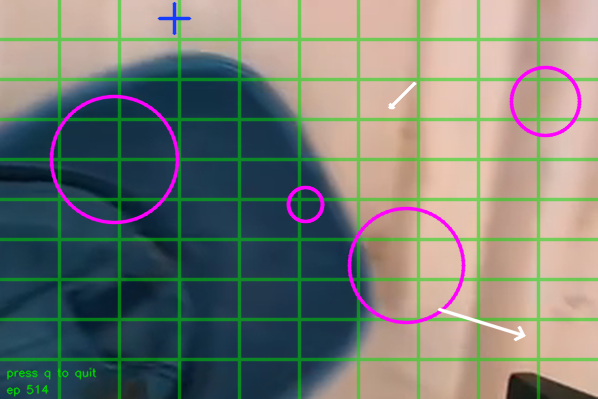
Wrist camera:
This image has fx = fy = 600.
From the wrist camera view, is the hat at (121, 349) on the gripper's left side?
Yes.
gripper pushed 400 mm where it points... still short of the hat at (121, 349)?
No.
